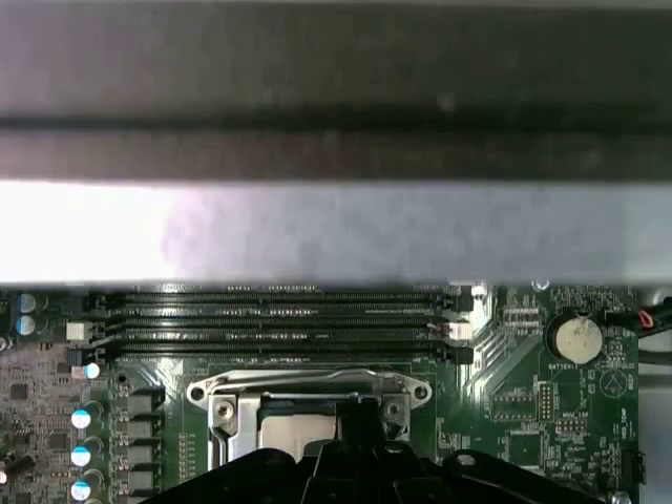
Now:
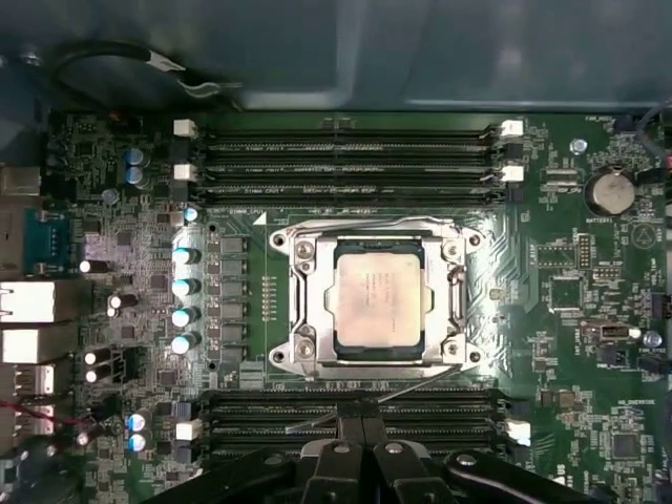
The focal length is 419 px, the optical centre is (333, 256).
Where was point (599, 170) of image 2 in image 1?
[563, 309]
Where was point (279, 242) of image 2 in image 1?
[198, 395]
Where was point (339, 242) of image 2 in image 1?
[264, 400]
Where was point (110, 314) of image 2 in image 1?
[3, 481]
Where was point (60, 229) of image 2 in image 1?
out of view
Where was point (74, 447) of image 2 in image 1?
out of view
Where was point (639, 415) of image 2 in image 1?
out of view
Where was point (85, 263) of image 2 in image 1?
out of view
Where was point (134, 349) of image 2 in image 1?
out of view
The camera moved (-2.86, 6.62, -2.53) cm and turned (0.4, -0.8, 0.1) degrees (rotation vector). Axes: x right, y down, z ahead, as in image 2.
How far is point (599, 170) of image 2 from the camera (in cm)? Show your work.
Same point in image 1: (563, 309)
Lens distortion: small
Without the rotation = (563, 309) rotated by (-0.4, 0.8, -0.1) degrees = (571, 312)
Disparity in y = 312 - 170 = 142 px
Pixels from centre = 312 - 256 = 56 px
Depth = (focal length * move down - pixels from centre * move ahead) / disparity = (419 * 6.62 - 56 * (-2.53)) / 142 = (2773.78 - (-141.68)) / 142 = 2915.46 / 142 = 20.5 cm
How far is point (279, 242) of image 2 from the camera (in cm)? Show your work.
Same point in image 1: (198, 395)
Lens distortion: small
Without the rotation = (198, 395) rotated by (-0.4, 0.8, -0.1) degrees = (204, 398)
Disparity in y = 398 - 242 = 156 px
Pixels from centre = 398 - 256 = 142 px
Depth = (focal length * move down - pixels from centre * move ahead) / disparity = (419 * 6.62 - 142 * (-2.53)) / 156 = (2773.78 - (-359.26)) / 156 = 3133.04 / 156 = 20.1 cm
